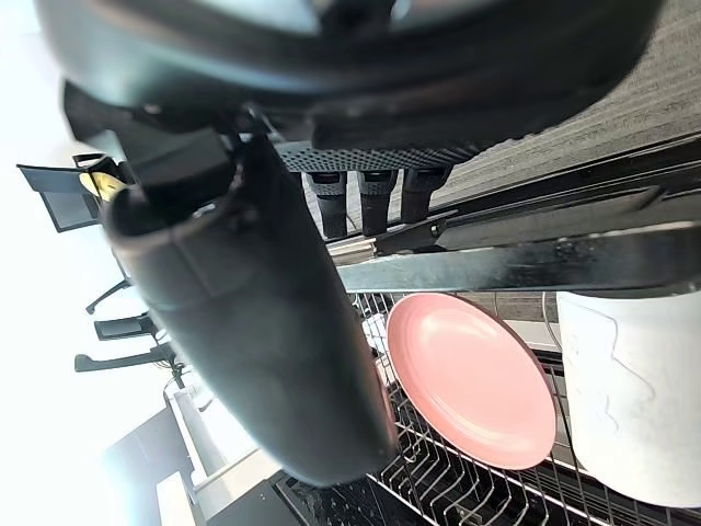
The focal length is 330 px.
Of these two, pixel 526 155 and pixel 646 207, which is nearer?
pixel 646 207

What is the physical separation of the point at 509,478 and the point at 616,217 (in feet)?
1.438

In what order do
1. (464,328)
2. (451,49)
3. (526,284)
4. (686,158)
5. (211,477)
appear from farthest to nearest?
(211,477), (464,328), (686,158), (526,284), (451,49)

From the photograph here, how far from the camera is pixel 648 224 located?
7.6 centimetres

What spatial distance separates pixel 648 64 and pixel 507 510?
65.9 centimetres

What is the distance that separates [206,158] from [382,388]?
5.9cm

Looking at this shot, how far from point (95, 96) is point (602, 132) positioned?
722mm

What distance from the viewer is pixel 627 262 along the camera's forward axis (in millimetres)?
78

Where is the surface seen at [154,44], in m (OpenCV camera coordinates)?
(-0.024, -0.027, 0.039)

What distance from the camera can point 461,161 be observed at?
0.080 meters

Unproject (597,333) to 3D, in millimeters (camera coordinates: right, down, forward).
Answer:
(113, 30, 154)

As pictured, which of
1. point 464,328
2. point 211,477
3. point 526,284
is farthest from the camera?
point 211,477

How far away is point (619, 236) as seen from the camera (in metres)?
0.079

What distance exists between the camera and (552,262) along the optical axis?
91 millimetres

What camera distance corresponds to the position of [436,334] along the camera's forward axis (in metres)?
0.369

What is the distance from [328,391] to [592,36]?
6.6 cm

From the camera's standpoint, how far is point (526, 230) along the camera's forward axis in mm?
104

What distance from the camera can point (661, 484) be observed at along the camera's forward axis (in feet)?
0.491

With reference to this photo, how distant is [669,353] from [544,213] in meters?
0.083

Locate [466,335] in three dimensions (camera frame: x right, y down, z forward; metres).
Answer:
(0.113, 0.070, 0.341)

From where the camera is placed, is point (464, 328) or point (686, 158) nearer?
point (686, 158)

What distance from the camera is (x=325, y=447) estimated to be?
6.4 cm

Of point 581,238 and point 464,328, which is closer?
point 581,238
